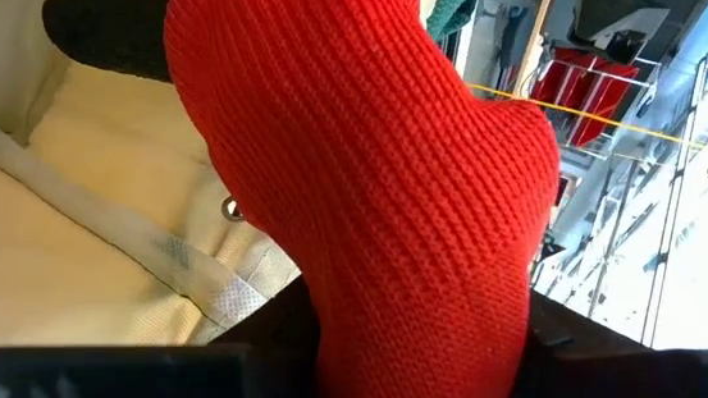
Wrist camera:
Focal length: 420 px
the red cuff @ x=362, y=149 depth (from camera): 5.9 centimetres.
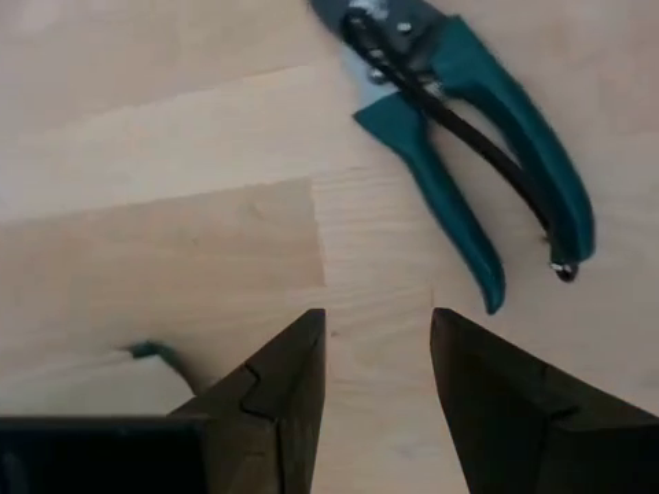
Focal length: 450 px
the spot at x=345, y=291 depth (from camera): 20.5 centimetres.
